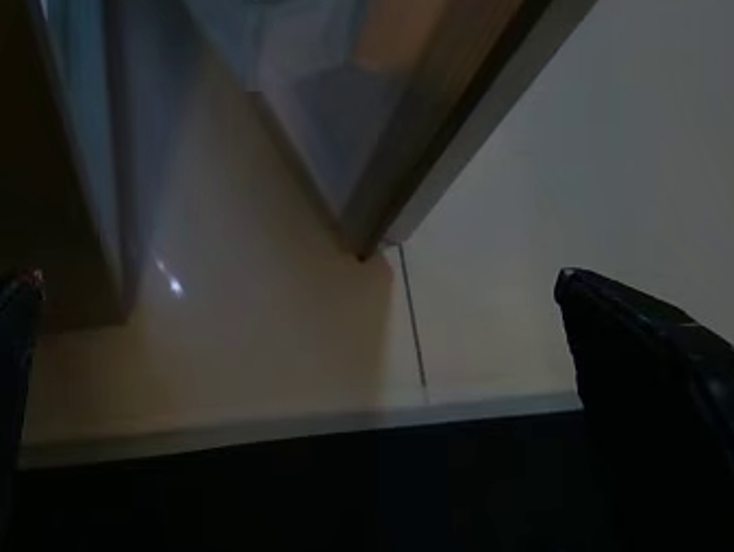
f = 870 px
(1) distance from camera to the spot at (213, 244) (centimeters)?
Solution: Looks like 82.3 centimeters.
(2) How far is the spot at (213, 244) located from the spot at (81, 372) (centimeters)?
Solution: Approximately 17.1 centimeters.
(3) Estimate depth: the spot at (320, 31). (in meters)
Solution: Roughly 0.495 meters.
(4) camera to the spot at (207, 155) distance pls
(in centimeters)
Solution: Its depth is about 83.9 centimeters.
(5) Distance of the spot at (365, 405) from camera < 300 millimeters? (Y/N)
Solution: N
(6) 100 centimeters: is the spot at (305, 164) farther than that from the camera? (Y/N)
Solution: N
